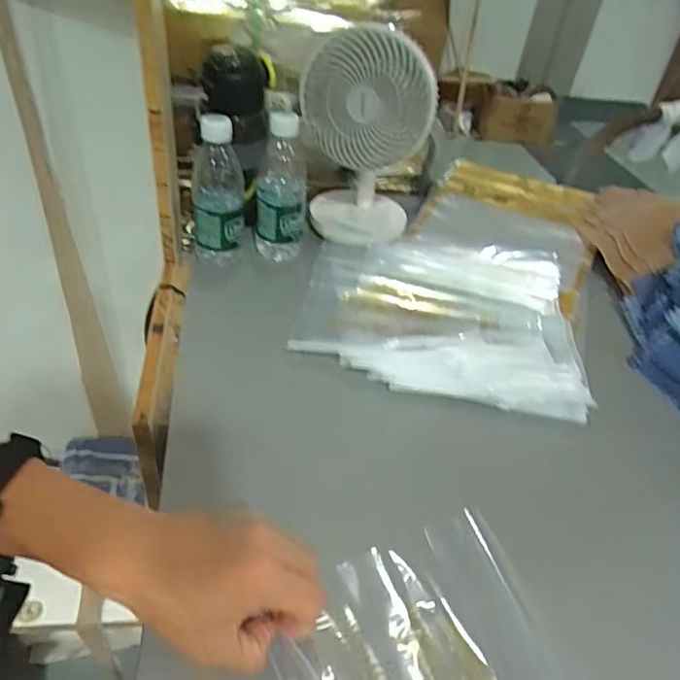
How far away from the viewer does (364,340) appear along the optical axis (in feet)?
1.95

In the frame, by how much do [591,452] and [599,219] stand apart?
41.9cm

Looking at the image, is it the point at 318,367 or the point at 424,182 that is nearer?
the point at 318,367

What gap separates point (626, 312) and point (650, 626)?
34.8 cm

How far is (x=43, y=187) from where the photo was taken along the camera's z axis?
676 millimetres

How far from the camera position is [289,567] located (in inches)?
13.69

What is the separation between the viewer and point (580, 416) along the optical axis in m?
0.56

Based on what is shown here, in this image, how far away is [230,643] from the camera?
0.34 meters

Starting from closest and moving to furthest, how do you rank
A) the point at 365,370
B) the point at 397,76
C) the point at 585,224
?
the point at 365,370 < the point at 397,76 < the point at 585,224

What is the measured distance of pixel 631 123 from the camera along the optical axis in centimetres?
91.3

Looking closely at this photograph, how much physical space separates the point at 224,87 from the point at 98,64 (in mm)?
154

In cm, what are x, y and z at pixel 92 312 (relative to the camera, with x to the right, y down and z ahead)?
(-35.0, -3.9, 80.3)

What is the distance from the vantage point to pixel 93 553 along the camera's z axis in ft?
1.10

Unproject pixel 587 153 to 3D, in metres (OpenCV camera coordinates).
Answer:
(0.411, -0.310, 0.943)

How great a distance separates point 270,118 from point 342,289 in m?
0.22

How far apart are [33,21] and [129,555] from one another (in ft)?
1.72

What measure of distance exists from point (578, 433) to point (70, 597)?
0.64m

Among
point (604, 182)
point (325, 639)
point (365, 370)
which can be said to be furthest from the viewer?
point (604, 182)

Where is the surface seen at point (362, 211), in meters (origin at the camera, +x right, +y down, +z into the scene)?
(0.033, -0.184, 0.810)

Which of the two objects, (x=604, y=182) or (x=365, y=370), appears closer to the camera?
(x=365, y=370)

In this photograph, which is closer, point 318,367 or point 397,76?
point 318,367

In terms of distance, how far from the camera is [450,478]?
0.59m

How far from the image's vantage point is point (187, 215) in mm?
908
